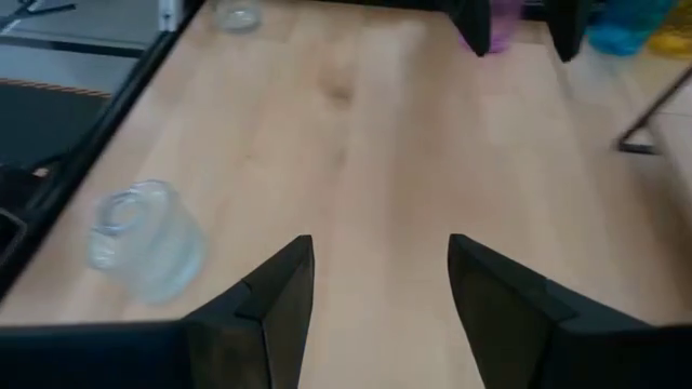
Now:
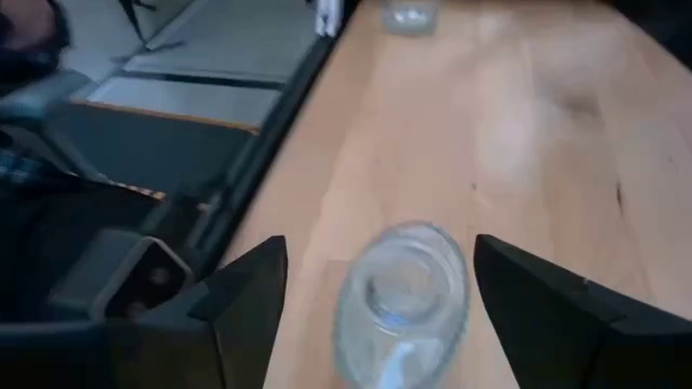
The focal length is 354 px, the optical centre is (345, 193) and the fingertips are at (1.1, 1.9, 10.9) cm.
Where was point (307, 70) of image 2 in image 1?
[149, 61]
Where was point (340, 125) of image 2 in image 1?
[167, 108]
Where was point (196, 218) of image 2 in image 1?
[38, 185]
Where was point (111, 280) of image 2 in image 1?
out of view
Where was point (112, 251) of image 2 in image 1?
out of view
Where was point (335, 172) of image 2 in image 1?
[156, 144]
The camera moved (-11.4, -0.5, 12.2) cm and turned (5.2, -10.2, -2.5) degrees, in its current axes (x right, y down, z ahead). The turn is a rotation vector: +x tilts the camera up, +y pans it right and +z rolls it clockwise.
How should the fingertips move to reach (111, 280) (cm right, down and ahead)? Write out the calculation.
Same point in image 1: out of view, so can't triangulate
Estimated depth ≈ 14.9 cm
Right of the camera = (x - centre x) · depth / focal length = (111 - 345) · 14.9 / 354 = -9.8 cm
Down from the camera = (y - centre y) · depth / focal length = (280 - 193) · 14.9 / 354 = 3.7 cm
From the fingertips = (right, down, depth) - fingertips = (-9.8, 3.7, 14.9) - (1.1, 1.9, 10.9) = (-10.9, 1.8, 4.0) cm
Would the fingertips close on that exact spot? no
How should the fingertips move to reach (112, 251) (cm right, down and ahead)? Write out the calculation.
Same point in image 1: out of view, so can't triangulate
Estimated depth ≈ 15.8 cm
Right of the camera = (x - centre x) · depth / focal length = (112 - 345) · 15.8 / 354 = -10.4 cm
Down from the camera = (y - centre y) · depth / focal length = (251 - 193) · 15.8 / 354 = 2.6 cm
From the fingertips = (right, down, depth) - fingertips = (-10.4, 2.6, 15.8) - (1.1, 1.9, 10.9) = (-11.5, 0.7, 4.9) cm
Would the fingertips close on that exact spot? no
